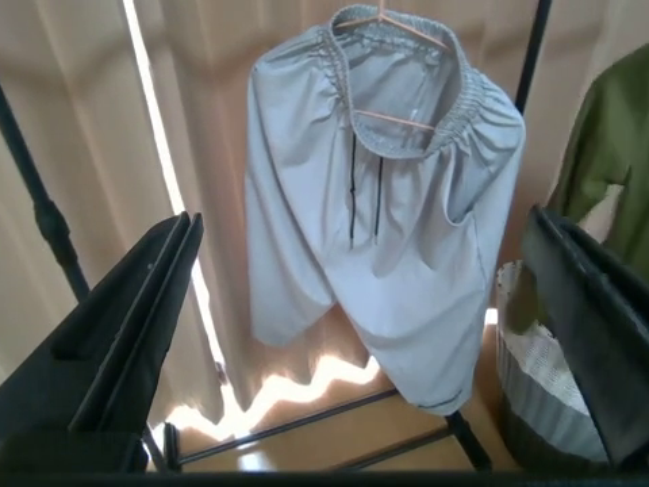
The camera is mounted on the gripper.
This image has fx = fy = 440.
Farther one, the surface at (x=473, y=110) or the surface at (x=406, y=425)?
The surface at (x=406, y=425)

Depth of the surface at (x=578, y=187) from the viewer?
About 62.4 centimeters

How far from the camera would you say the surface at (x=25, y=98) is?
About 65.7 centimeters

how about the surface at (x=281, y=52), is it farther than 100 centimeters from the camera
No

